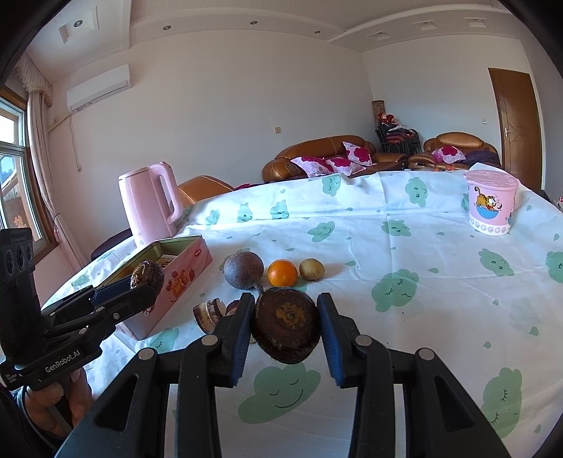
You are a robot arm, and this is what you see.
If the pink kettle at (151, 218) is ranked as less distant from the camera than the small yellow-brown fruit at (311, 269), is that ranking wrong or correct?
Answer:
Wrong
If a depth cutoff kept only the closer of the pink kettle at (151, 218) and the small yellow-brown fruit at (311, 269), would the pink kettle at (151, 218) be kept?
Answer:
No
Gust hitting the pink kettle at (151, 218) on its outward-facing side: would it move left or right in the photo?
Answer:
Right
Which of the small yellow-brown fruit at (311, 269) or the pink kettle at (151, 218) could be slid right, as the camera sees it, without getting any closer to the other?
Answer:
The small yellow-brown fruit
